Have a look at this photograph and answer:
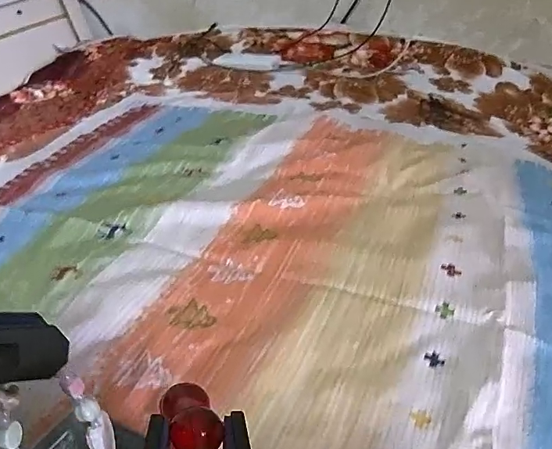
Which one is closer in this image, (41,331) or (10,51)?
(41,331)

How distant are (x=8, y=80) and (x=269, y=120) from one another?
72.4 centimetres

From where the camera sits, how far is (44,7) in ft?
3.765

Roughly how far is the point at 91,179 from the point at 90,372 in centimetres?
35.3

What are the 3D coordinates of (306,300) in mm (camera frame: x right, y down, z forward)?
(25, 62, 396)

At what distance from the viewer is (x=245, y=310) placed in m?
0.385

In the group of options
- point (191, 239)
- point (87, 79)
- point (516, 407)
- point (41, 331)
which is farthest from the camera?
point (87, 79)

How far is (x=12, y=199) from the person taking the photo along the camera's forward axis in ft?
1.899

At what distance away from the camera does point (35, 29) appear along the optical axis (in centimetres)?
112.3

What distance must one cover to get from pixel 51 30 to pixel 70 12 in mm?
99

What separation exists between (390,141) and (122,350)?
50.9cm

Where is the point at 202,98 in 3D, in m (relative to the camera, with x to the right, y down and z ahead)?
(-0.132, -0.239, 0.882)

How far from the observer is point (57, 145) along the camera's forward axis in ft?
2.401

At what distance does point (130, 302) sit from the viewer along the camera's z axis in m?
0.389

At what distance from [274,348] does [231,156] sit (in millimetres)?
357

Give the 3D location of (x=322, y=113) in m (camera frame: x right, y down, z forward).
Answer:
(0.080, -0.187, 0.790)

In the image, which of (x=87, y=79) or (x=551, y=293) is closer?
(x=551, y=293)

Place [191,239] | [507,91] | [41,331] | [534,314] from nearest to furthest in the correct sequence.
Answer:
[41,331] → [534,314] → [191,239] → [507,91]

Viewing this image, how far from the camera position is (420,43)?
992 millimetres

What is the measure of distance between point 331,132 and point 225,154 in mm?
169

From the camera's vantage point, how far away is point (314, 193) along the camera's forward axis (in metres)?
0.556

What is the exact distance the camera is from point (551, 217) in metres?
0.533

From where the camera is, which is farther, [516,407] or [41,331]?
[516,407]
